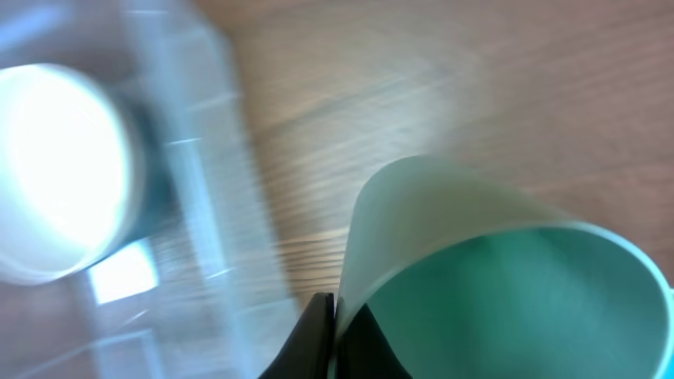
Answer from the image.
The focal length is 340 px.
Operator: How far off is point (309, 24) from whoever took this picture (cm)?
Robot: around 29.9 centimeters
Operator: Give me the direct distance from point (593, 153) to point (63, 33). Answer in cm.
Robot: around 50.4 centimeters
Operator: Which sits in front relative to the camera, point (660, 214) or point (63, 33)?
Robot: point (660, 214)
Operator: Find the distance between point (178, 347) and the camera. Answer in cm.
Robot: around 35.2 centimeters
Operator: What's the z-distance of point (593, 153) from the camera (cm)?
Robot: around 26.3 centimeters
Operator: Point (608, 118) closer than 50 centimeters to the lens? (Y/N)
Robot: Y
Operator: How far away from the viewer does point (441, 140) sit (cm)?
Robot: around 28.5 centimeters
